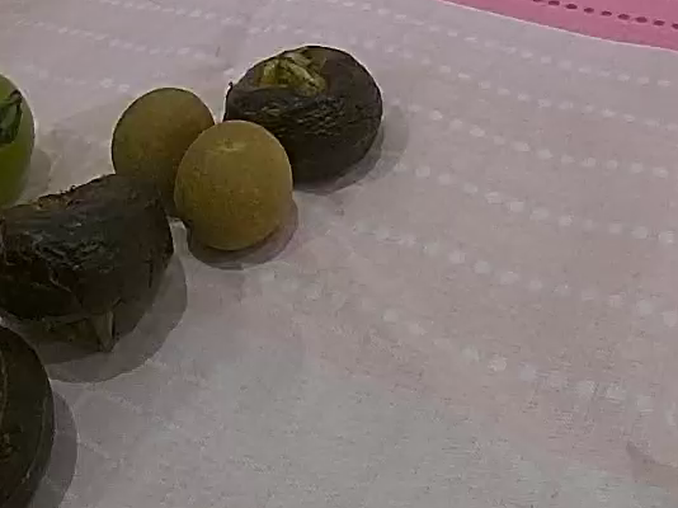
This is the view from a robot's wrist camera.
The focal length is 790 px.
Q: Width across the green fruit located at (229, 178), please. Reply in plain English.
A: About 2.3 cm.
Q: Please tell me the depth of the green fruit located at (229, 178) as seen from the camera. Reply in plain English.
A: Close to 14.3 cm.
